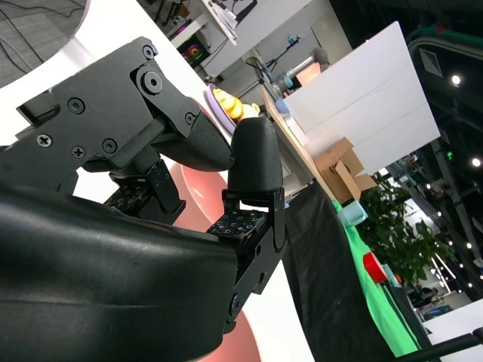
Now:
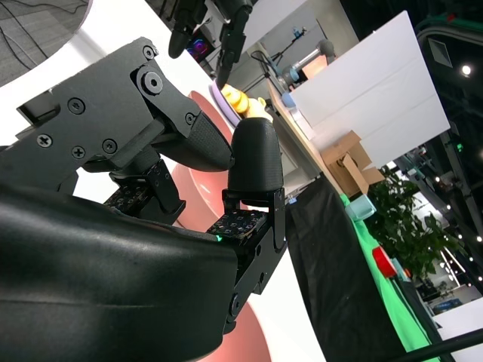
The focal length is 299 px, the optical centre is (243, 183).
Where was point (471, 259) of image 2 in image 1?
[461, 265]
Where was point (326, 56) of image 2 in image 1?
[320, 63]
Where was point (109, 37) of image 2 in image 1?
[105, 42]
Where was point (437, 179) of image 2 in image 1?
[428, 186]
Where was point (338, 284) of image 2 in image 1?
[329, 289]
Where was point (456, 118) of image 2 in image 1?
[446, 126]
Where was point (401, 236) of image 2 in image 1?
[393, 242]
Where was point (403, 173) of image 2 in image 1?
[395, 179]
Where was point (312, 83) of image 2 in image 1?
[306, 89]
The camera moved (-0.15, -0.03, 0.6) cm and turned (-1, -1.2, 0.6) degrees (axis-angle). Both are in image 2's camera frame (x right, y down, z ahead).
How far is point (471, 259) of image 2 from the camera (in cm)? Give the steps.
Same point in image 1: (461, 265)
Lens distortion: small
With the camera's turn undone = (461, 265) rotated by (1, 1.2, -0.6) degrees = (471, 258)
Parallax in y = 258 - 259 = -1 px, too small to triangulate
Estimated depth: about 413.9 cm
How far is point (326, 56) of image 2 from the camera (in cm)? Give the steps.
Same point in image 1: (320, 63)
Lens distortion: small
With the camera's turn undone = (320, 63) rotated by (1, 1.2, -0.6) degrees = (326, 55)
Parallax in y = 55 - 56 = -1 px, too small to triangulate
Estimated depth: about 242.9 cm
